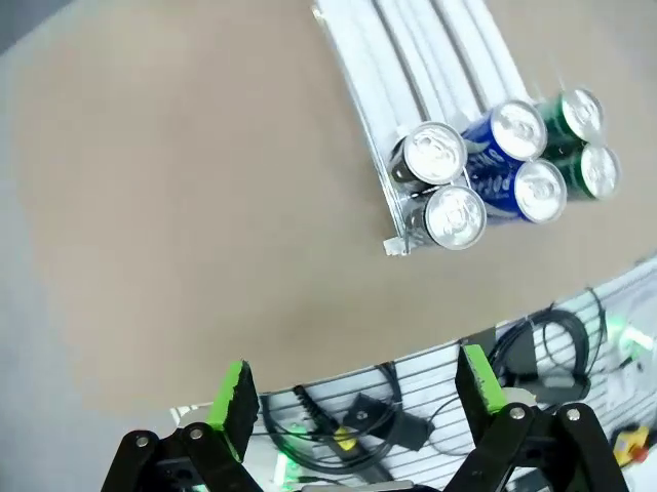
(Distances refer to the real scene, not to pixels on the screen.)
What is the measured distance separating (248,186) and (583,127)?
35.1 centimetres

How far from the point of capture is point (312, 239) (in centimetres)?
41.5

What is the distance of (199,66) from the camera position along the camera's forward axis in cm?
40.1

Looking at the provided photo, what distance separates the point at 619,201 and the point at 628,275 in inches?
10.58

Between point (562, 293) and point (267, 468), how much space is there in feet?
1.652

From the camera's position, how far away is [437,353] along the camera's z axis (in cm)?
56.9

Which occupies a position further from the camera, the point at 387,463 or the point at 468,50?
the point at 387,463

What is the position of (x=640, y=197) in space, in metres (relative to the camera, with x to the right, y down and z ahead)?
(0.451, -0.077, 0.396)

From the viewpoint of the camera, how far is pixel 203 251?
42.0 centimetres

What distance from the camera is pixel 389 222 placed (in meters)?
0.411

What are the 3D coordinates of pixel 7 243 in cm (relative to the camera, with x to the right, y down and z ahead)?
(-125.6, -2.8, 107.1)

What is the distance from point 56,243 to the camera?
16.79 inches

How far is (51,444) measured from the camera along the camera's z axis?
44.38 inches

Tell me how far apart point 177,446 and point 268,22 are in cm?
45.4

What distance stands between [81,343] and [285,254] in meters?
0.329

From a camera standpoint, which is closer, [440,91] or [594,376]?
[440,91]

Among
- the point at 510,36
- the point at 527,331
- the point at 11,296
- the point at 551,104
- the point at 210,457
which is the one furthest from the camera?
the point at 11,296

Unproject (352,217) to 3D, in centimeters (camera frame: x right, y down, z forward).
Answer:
(2.8, -3.6, 41.2)

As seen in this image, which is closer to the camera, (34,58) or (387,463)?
(34,58)

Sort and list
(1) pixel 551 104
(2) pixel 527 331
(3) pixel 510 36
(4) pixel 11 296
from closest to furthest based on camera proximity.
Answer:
(1) pixel 551 104 → (3) pixel 510 36 → (2) pixel 527 331 → (4) pixel 11 296

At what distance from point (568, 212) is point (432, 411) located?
388 millimetres

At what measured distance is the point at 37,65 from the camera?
1.333ft

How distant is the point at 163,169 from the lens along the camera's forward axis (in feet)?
1.357
